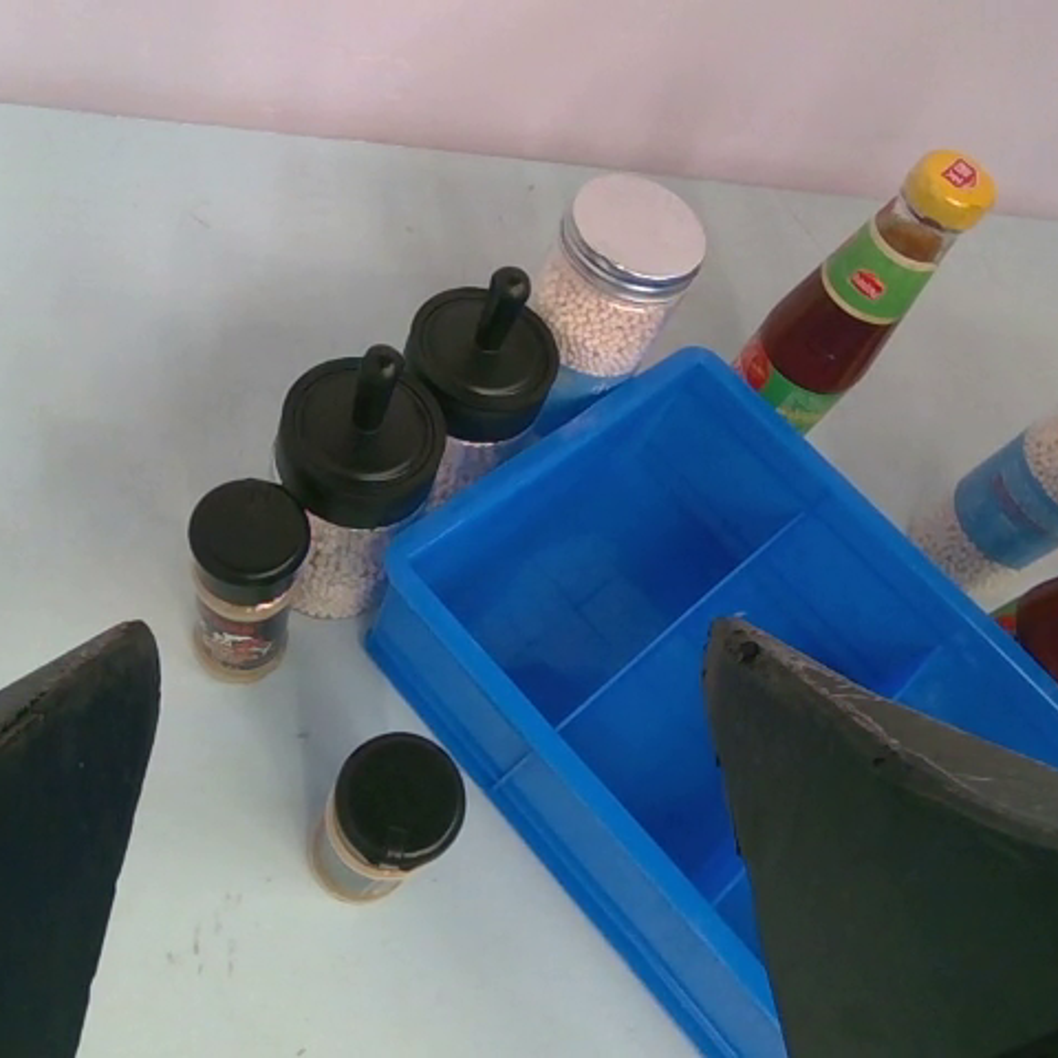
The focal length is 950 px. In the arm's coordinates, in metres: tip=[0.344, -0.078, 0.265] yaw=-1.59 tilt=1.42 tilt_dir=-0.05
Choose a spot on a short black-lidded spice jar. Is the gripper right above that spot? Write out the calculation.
Short black-lidded spice jar: pixel (391, 810)
Spot straight below the gripper: (295, 908)
Offset right in the picture ≈ 0.020 m
Offset up in the picture ≈ 0.013 m
Picture right, in the arm's axes = (cos(yaw), sin(yaw)) = (cos(-1.59), sin(-1.59)) = (-0.019, -1.000)
Picture up, in the arm's axes = (-sin(yaw), cos(yaw)) = (1.000, -0.019)
Move = offset right · picture right + offset up · picture up = 0.020 · (-0.019, -1.000) + 0.013 · (1.000, -0.019) = (0.013, -0.020) m
Target = tip + move = (0.344, -0.078) + (0.013, -0.020) = (0.357, -0.098) m
Length of the move = √(0.013² + (-0.020)²) = 0.024 m
Lined up (within 0.02 m)? 0.024 ≥ 0.02, so no
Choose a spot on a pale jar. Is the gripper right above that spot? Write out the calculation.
Pale jar: pixel (624, 265)
Spot straight below the gripper: (295, 908)
Offset right in the picture ≈ 0.097 m
Offset up in the picture ≈ 0.210 m
Picture right, in the arm's axes = (cos(yaw), sin(yaw)) = (cos(-1.59), sin(-1.59)) = (-0.019, -1.000)
Picture up, in the arm's axes = (-sin(yaw), cos(yaw)) = (1.000, -0.019)
Move = offset right · picture right + offset up · picture up = 0.097 · (-0.019, -1.000) + 0.210 · (1.000, -0.019) = (0.208, -0.101) m
Target = tip + move = (0.344, -0.078) + (0.208, -0.101) = (0.552, -0.179) m
Length of the move = √(0.208² + (-0.101)²) = 0.231 m
Lined up (within 0.02 m)? 0.231 ≥ 0.02, so no
